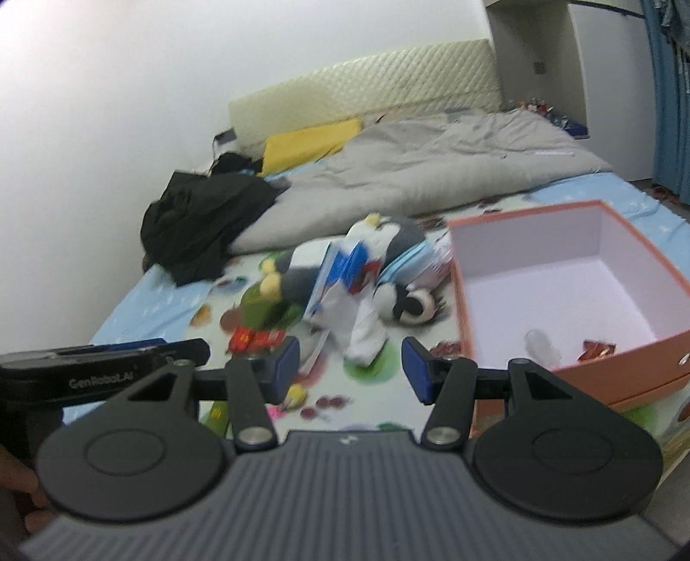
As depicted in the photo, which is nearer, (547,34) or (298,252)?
(298,252)

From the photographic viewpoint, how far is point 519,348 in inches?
15.52

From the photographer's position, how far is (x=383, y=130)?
1230 mm

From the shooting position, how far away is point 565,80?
1.43 m

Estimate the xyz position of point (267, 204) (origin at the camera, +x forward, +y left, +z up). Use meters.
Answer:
(1.028, 0.277, 0.211)

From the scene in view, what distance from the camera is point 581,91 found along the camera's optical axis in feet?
4.35

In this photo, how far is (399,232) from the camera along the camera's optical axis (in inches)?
22.60

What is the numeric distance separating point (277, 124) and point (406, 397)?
201.0 centimetres

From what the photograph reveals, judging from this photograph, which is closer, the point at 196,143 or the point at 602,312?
the point at 602,312

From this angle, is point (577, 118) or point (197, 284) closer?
point (197, 284)

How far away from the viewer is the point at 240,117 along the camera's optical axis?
1958 mm

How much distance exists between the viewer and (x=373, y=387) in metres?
0.42

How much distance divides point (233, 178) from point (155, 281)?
0.46m

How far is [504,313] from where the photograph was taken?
18.12 inches

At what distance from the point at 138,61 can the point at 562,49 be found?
279.2 centimetres

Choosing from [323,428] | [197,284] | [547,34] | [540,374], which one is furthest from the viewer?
[547,34]

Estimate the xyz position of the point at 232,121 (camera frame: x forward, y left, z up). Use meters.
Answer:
(1.983, 0.837, 1.034)

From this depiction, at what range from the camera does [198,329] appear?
64.8 cm

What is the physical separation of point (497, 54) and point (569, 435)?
2.30m

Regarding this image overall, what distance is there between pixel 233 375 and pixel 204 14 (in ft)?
8.45

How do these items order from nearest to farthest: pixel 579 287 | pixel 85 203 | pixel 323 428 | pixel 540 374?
1. pixel 540 374
2. pixel 323 428
3. pixel 579 287
4. pixel 85 203

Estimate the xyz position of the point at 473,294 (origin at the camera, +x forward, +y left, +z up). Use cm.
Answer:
(52.1, -21.0, -4.6)

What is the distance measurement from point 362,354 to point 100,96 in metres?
2.02
